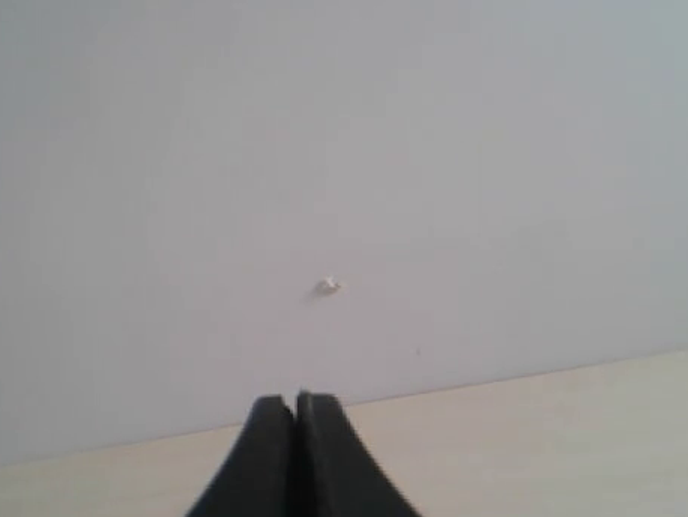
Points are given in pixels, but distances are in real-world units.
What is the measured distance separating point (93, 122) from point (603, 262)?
52.3 cm

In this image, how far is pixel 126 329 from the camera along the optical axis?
2.230 ft

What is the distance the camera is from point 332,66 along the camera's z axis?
2.207 feet

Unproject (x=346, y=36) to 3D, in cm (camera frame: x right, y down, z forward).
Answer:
(0.2, -20.1, 67.1)

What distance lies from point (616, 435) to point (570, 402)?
7.1 cm

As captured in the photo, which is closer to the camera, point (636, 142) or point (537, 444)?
point (537, 444)

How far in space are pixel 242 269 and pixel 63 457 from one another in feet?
0.797

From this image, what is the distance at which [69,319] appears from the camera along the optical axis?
66.3cm

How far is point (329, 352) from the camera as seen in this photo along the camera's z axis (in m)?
0.736

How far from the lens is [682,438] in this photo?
64.8 centimetres

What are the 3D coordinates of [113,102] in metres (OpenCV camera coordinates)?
(-0.200, -0.135, 0.630)

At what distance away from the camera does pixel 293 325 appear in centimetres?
72.1

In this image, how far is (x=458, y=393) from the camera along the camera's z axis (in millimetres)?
766

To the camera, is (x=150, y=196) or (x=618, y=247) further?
(x=618, y=247)

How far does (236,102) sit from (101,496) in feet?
1.177

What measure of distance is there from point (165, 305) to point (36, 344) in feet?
0.396

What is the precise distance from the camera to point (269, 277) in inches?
27.70

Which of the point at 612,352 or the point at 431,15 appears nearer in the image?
the point at 431,15

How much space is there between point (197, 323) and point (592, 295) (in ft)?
1.344

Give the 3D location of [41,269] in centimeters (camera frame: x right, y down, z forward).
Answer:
(-27.1, 1.0, 64.7)

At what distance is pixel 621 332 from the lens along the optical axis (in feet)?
2.663
